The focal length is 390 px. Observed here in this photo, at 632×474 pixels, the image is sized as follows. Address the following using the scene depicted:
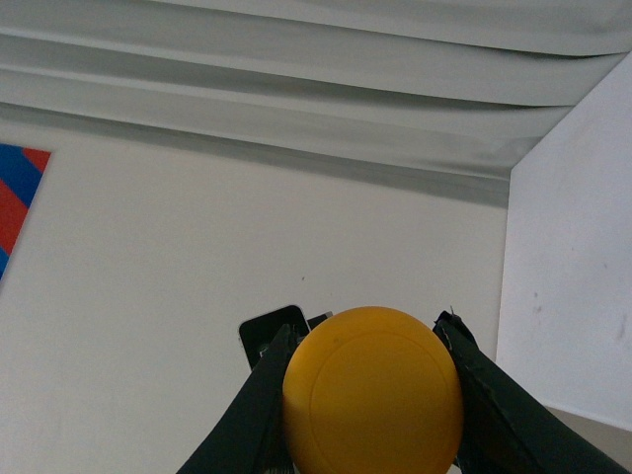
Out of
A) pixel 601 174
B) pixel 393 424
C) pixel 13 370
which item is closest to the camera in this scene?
pixel 393 424

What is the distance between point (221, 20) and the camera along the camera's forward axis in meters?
0.537

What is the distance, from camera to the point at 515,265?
76.6cm

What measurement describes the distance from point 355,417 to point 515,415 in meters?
0.028

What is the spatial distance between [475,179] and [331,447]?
2.949 ft

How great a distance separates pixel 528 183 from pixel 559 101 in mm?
189

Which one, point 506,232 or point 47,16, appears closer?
point 47,16

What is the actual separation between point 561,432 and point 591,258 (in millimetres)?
589

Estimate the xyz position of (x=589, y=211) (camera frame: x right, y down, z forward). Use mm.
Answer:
(394, -44, 564)

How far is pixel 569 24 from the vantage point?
0.482 m

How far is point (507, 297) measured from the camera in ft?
2.566

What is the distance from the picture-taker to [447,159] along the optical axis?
2.755 feet

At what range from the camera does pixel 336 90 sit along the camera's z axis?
2.138 feet

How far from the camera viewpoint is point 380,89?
2.036 ft

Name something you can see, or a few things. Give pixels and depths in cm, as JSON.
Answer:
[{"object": "yellow button", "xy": [374, 395], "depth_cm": 7.5}]

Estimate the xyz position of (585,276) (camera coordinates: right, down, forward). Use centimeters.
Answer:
(37.8, 4.8, 54.9)

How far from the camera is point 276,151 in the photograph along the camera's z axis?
2.924ft

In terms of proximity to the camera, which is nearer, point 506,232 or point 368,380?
point 368,380
